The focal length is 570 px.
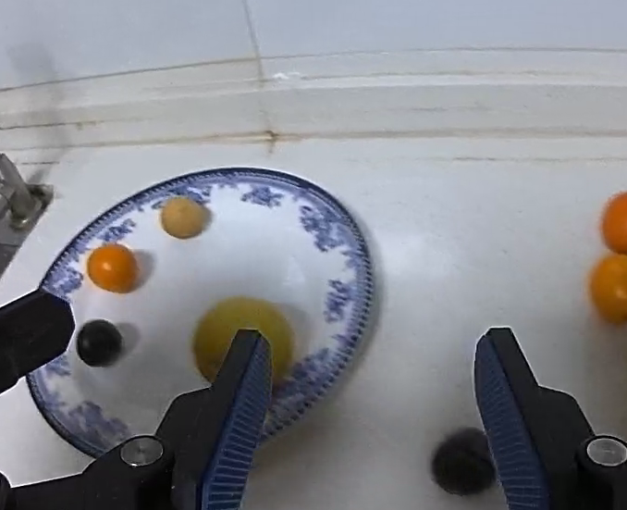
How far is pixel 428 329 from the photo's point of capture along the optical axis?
0.969 ft

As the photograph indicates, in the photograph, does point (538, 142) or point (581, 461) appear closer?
point (581, 461)

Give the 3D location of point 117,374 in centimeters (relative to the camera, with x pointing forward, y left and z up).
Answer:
(30.5, 11.1, -6.9)

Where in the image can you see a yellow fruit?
(223,326)

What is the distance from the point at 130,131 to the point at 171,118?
0.152 ft

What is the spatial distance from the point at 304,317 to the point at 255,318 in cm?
4.7

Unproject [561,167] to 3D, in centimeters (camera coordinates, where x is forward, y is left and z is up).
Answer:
(35.9, -16.9, 5.8)

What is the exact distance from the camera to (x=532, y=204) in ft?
1.124

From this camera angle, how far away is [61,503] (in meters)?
0.074

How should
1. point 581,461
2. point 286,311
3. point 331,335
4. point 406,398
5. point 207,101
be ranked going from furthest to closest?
point 207,101 → point 286,311 → point 331,335 → point 406,398 → point 581,461

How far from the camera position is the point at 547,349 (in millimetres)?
271

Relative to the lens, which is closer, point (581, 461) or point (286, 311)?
point (581, 461)

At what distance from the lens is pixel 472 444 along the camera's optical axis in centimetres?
22.3

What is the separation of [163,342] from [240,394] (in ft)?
0.755

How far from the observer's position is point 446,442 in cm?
22.9

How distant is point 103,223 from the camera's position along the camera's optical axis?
0.385 meters

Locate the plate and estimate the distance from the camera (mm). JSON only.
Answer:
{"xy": [338, 239], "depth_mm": 336}

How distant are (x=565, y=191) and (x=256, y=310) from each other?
21.5cm

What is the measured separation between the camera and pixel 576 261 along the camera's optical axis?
30.4 centimetres
